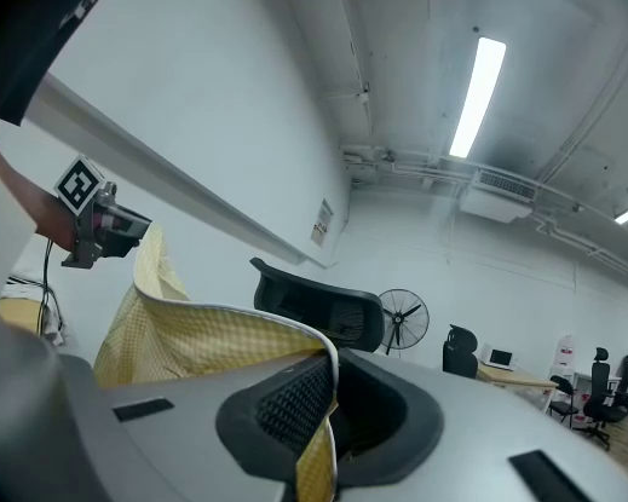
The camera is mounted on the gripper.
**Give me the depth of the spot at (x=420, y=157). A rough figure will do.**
7 ft.

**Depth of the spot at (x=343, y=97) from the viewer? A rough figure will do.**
5 ft.

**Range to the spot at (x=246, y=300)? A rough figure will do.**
5 ft.

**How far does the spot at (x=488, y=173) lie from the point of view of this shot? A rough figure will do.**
5 ft.

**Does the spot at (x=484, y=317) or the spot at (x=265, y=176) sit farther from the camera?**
The spot at (x=484, y=317).

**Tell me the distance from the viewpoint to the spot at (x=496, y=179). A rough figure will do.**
5 ft.

